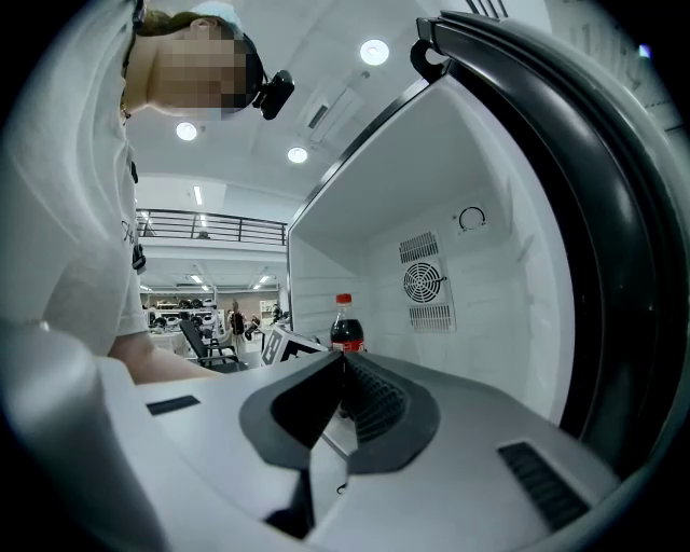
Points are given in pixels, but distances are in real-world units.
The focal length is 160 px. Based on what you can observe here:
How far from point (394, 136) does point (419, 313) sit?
1.031 feet

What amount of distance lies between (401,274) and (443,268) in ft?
0.321

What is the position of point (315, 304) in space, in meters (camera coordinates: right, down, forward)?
(-0.069, 0.072, 0.362)

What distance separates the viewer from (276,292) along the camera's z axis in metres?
5.286

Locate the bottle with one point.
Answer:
(345,325)

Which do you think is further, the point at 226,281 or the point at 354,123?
the point at 226,281

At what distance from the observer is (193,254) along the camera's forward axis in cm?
291.5

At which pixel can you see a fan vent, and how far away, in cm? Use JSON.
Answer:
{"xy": [423, 284], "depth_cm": 31.9}

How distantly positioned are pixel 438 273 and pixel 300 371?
30.3cm

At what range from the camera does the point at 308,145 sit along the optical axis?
3187 mm

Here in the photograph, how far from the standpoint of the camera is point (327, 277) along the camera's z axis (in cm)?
39.4

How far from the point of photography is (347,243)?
43.8 cm

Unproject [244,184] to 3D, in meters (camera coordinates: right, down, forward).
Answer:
(-2.520, -2.184, 3.384)

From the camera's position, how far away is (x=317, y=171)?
13.349ft

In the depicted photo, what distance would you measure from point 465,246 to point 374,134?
0.774 ft

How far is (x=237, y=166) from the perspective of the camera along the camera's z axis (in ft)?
10.229

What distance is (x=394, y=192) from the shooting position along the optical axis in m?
0.245

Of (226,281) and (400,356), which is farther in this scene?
(226,281)

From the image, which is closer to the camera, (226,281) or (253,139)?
(253,139)
